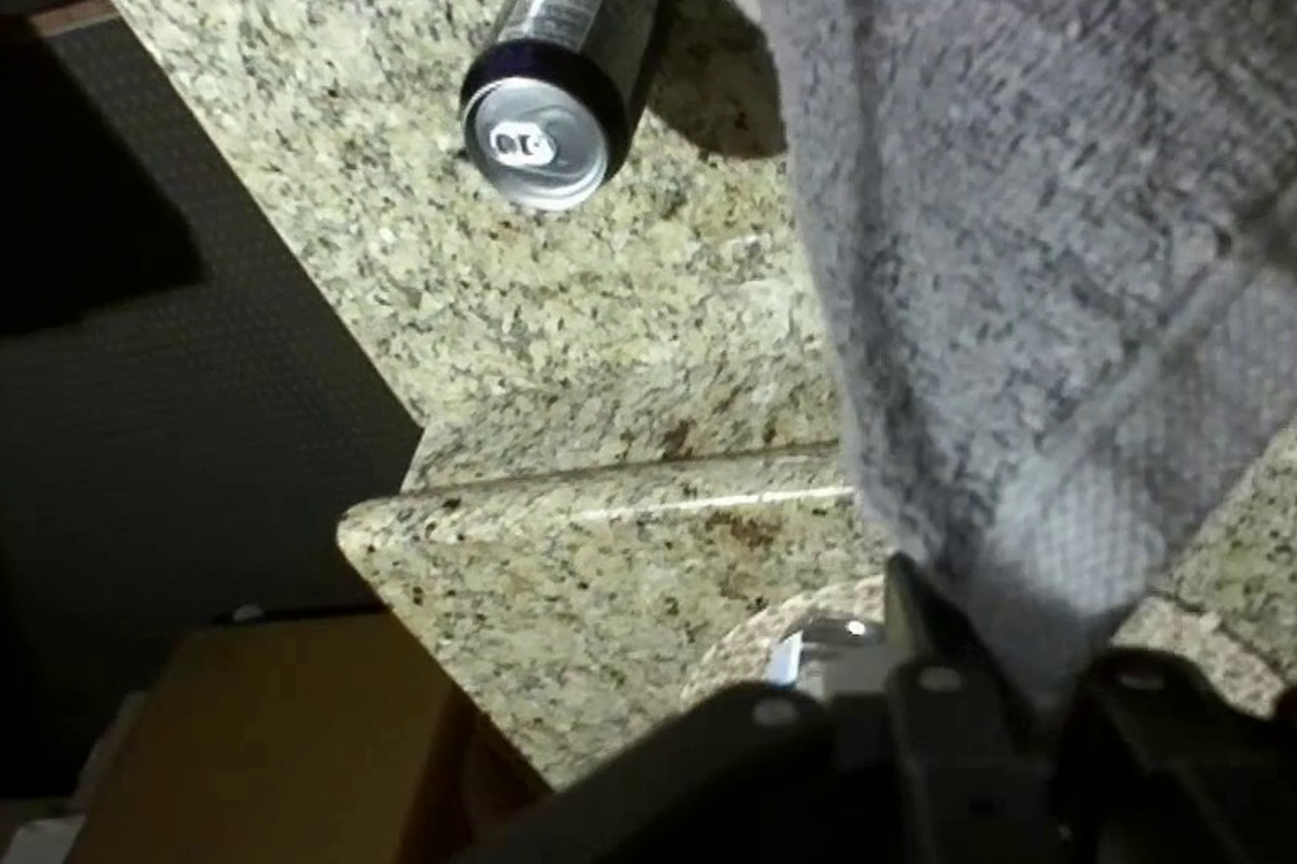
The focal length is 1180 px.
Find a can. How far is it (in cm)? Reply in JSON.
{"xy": [553, 78], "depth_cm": 42.1}
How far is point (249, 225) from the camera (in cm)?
175.9
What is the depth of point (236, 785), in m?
2.108
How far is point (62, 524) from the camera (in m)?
2.379
